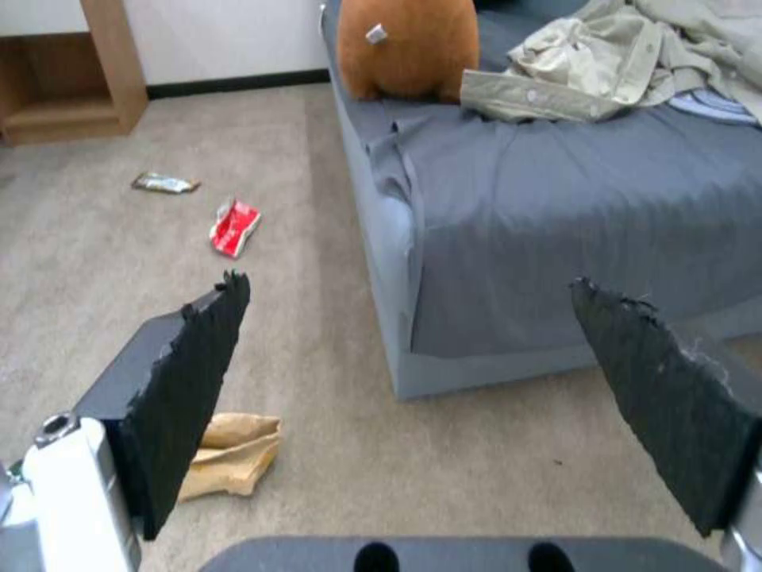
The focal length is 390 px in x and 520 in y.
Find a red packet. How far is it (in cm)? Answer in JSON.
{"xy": [236, 223], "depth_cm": 103.8}
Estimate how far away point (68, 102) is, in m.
1.52
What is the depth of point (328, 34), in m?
1.23
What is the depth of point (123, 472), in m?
0.07
